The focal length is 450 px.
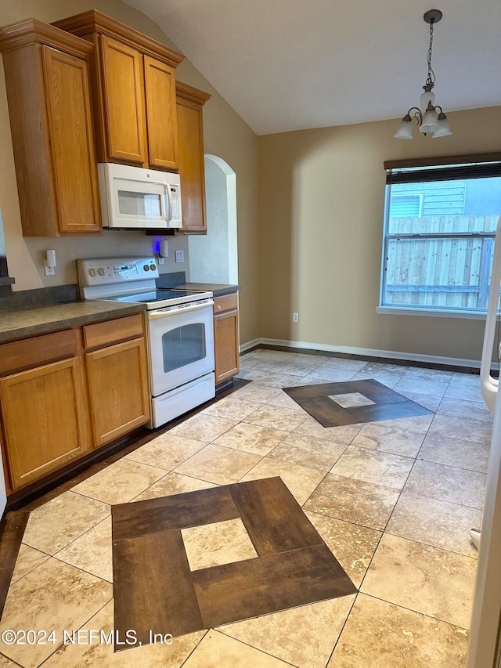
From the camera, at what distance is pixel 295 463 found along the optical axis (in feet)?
8.55

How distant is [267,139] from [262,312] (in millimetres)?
1984

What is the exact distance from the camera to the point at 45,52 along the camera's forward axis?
94.3 inches

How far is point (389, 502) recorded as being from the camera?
2.22 m

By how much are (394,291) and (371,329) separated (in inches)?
18.3

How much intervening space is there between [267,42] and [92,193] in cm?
200

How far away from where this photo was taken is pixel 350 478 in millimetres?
2432

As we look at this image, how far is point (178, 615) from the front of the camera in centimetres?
157

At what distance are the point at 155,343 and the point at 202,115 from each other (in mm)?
2084

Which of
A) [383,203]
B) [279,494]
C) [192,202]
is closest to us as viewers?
[279,494]

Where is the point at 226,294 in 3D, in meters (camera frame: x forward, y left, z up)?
(3.79, 0.20, 0.33)

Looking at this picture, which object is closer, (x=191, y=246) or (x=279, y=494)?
(x=279, y=494)

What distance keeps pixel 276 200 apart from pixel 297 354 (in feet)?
5.82

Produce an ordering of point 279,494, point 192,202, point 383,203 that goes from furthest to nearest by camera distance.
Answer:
point 383,203 → point 192,202 → point 279,494

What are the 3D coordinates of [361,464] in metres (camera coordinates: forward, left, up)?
(2.58, -0.64, -0.75)

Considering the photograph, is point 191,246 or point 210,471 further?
point 191,246

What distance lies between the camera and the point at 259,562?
5.94 feet

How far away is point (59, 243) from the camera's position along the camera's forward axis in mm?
2875

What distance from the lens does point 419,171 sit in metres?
4.30

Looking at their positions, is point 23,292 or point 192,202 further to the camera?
point 192,202

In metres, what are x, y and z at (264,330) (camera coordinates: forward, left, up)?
(5.50, -0.18, 0.04)

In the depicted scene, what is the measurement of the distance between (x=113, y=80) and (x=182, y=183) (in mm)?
922

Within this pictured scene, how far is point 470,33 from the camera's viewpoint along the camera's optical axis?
10.4 feet
